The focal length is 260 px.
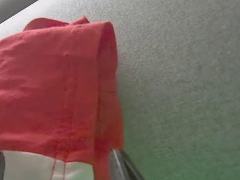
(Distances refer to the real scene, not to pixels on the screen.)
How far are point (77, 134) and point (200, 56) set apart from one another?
86mm

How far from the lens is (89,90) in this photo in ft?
0.443

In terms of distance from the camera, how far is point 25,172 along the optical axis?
0.356 ft

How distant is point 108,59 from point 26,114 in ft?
0.173

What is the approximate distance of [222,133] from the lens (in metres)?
0.131

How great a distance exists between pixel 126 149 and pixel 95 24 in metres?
0.070

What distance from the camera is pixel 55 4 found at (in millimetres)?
319

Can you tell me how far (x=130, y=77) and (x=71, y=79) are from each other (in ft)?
0.156

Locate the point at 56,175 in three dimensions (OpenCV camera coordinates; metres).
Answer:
(-0.026, 0.036, 0.105)

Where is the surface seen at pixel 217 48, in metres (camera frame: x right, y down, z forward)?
(0.051, -0.021, 0.167)

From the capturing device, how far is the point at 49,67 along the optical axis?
14.3 cm

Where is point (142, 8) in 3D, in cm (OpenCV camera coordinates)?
(1.5, -6.0, 22.3)

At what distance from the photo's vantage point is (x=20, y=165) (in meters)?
0.110

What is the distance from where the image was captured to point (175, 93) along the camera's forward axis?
0.154 m

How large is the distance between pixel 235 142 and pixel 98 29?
0.085 m

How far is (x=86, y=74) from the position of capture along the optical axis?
13.8cm

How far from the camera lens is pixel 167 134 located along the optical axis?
139 millimetres

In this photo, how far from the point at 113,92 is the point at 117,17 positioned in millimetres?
101
